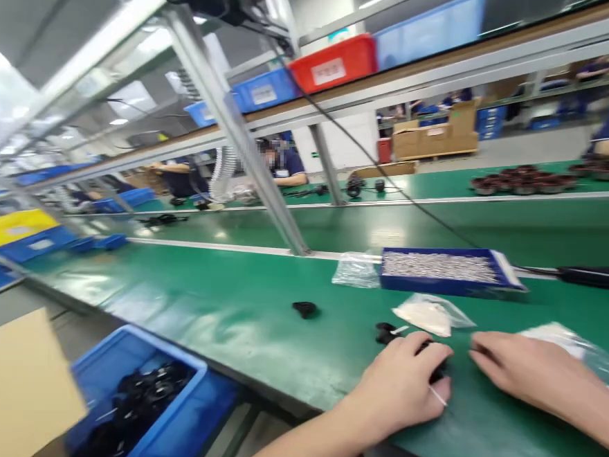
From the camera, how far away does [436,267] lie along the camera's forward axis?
19.33 inches

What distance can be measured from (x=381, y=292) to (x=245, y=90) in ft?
2.10

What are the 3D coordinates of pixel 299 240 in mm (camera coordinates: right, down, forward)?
(-16, 52, 690)

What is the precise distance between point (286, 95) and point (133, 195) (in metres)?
2.41

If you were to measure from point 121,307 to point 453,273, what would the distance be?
94.3 cm

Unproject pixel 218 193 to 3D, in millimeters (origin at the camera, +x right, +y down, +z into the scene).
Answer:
(-467, -251, 1200)

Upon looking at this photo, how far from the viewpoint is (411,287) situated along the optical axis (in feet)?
1.55

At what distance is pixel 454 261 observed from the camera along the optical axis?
495 millimetres

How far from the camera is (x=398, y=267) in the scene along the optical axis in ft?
1.68

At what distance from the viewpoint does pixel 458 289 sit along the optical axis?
0.44 metres

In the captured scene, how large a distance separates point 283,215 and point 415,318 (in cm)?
43.3

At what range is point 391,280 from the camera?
48.9 centimetres

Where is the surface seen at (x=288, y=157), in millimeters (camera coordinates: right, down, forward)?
(-109, -667, 1571)

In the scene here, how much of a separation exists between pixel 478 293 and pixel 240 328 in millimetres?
519

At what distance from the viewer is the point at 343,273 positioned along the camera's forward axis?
0.57 metres

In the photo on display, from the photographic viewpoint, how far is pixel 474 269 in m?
0.47

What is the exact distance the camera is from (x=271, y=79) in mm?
395
